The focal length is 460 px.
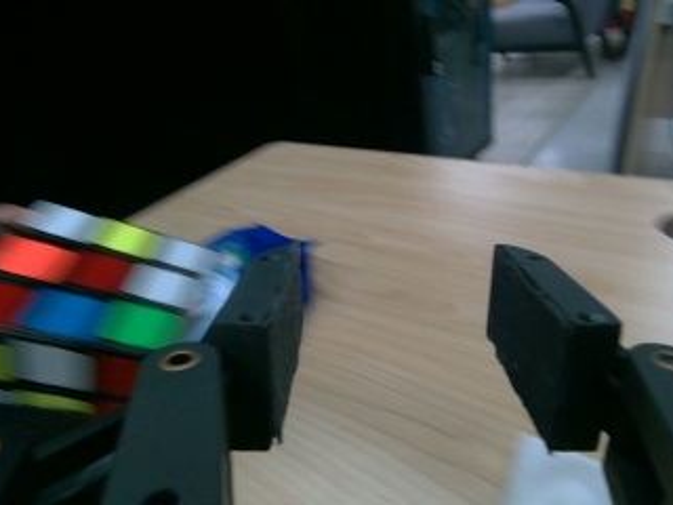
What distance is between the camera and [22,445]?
5.6 centimetres

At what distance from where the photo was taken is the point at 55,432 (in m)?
0.125

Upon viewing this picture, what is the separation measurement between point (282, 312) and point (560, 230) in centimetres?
36.0

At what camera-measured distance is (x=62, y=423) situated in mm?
128

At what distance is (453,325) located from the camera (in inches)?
12.27

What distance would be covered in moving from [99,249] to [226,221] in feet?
1.196

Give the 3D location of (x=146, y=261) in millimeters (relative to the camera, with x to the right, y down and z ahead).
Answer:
(-64, 3, 158)

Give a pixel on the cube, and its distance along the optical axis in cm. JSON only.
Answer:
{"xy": [62, 306], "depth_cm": 13.5}

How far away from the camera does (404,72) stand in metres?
1.407

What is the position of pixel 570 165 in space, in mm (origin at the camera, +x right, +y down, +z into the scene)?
(983, -366, 1860)

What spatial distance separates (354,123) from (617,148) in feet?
3.002

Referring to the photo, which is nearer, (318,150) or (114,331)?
(114,331)

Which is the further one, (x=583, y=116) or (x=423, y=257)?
(x=583, y=116)

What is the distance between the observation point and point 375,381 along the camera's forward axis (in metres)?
0.283

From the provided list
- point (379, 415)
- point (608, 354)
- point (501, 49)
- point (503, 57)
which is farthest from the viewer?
point (503, 57)

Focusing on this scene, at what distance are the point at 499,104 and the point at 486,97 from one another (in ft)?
2.823

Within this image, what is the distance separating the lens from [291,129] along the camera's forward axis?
1.547m

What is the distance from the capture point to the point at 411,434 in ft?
0.811
